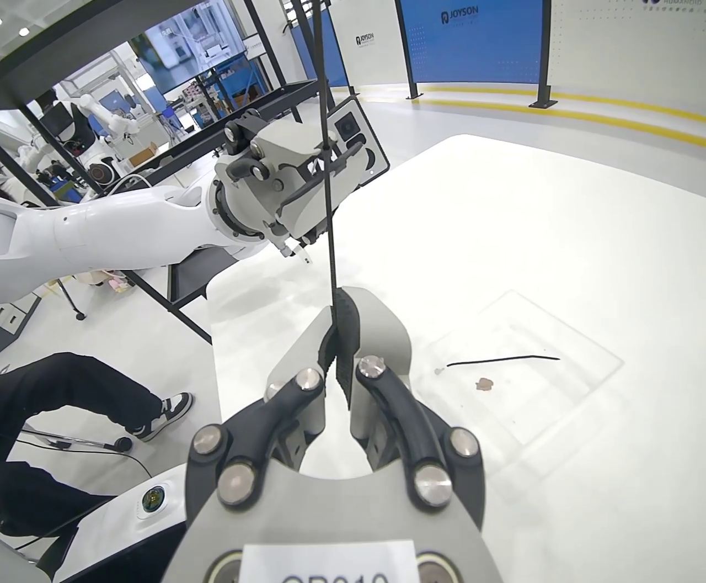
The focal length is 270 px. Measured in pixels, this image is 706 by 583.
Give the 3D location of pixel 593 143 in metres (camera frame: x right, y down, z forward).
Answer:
(1.421, -0.903, 1.323)

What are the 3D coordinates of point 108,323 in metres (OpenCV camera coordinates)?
(-1.542, 0.138, 1.682)

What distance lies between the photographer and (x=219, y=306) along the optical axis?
42.5 centimetres

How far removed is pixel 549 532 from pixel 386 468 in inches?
7.32

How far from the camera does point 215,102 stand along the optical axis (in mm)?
3404

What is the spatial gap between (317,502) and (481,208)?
1.344 ft

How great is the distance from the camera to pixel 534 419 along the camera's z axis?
0.198 metres

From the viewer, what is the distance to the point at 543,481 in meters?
0.174

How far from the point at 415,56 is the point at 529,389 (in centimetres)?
335.5

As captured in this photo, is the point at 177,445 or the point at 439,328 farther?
the point at 177,445

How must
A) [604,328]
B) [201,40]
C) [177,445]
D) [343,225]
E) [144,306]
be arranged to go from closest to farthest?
[604,328]
[343,225]
[177,445]
[144,306]
[201,40]

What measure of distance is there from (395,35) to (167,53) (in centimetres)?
288.2

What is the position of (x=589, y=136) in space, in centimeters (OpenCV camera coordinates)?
(145.5, -97.8, 137.4)

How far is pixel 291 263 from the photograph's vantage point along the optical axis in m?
0.429

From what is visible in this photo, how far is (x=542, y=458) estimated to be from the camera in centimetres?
18.2

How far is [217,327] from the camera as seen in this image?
0.394 metres

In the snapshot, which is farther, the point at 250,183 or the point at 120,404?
the point at 120,404

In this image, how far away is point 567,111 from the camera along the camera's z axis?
5.223 ft

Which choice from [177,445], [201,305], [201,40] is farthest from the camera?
[201,40]

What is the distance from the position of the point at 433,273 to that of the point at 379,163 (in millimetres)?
151

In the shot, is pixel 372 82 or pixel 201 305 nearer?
pixel 201 305

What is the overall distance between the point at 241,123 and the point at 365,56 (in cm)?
402.0

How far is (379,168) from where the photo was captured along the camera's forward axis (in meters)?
0.231
